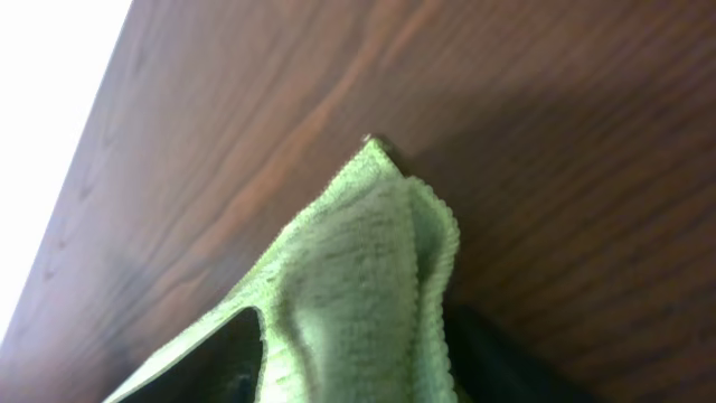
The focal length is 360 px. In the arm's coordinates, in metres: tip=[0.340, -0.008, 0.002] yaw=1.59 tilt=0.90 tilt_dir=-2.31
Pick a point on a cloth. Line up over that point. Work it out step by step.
Cloth: at (344, 284)
Where the gripper would land: (354, 333)
Gap right in the image ≈ 0.005 m, ignoring height (the point only appears left of the landing spot because of the viewpoint)
Gap up in the image ≈ 0.013 m
Image right, in the arm's axes = (cos(yaw), sin(yaw)) = (cos(1.59), sin(1.59)) = (-0.019, 1.000)
Image up, in the arm's axes = (-sin(yaw), cos(yaw)) = (-1.000, -0.019)
Move = gap right * image right + gap up * image up = 0.005 * (-0.019, 1.000) + 0.013 * (-1.000, -0.019) = (-0.013, 0.005) m
Goal = tip + move = (0.340, -0.008) + (-0.013, 0.005) = (0.327, -0.003) m
Length of the move = sqrt((-0.013)^2 + 0.005^2) = 0.014 m
Lined up before the move (within 0.02 m)? 0.014 < 0.02, so yes
